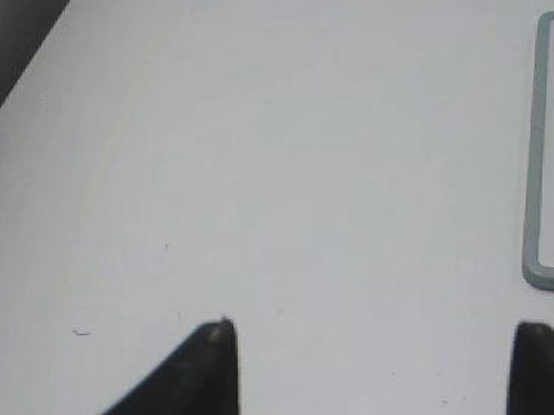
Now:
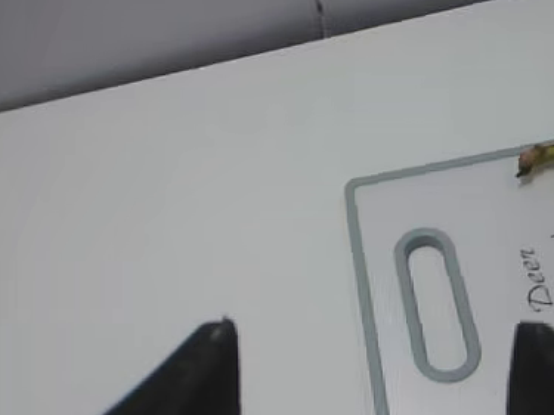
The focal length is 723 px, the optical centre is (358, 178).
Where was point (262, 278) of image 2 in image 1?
[439, 74]
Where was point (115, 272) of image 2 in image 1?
[302, 37]
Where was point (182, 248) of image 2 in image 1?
[368, 33]
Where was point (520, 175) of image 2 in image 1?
out of view
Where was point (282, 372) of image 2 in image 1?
[441, 153]
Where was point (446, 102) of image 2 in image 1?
out of view
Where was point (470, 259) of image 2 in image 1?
out of view
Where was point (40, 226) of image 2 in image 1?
out of view
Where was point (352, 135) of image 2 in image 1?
out of view
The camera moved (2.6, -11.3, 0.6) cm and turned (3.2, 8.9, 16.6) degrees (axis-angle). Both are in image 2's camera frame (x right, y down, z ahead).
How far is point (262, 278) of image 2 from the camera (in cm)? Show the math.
In image 1: (439, 74)
Lens distortion: small
Corrected for the turn = (439, 74) rotated by (-3.2, -8.9, -16.6) degrees = (301, 112)
Parallax in y = 112 - 278 = -166 px
Pixels from centre = 112 - 178 = -66 px
Depth = (focal length × move down - pixels from centre × move ahead) / parallax = (723 × (-11.3) - (-66) × 0.6) / (-166) = (-8169.9 - (-39.6)) / (-166) = -8130.3 / (-166) = 49.0 cm
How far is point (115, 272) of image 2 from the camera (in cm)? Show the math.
In image 1: (302, 37)
Lens distortion: small
Corrected for the turn = (302, 37) rotated by (-3.2, -8.9, -16.6) degrees = (156, 113)
Parallax in y = 113 - 272 = -159 px
Pixels from centre = 113 - 178 = -65 px
Depth = (focal length × move down - pixels from centre × move ahead) / parallax = (723 × (-11.3) - (-65) × 0.6) / (-159) = (-8169.9 - (-39)) / (-159) = -8130.9 / (-159) = 51.1 cm
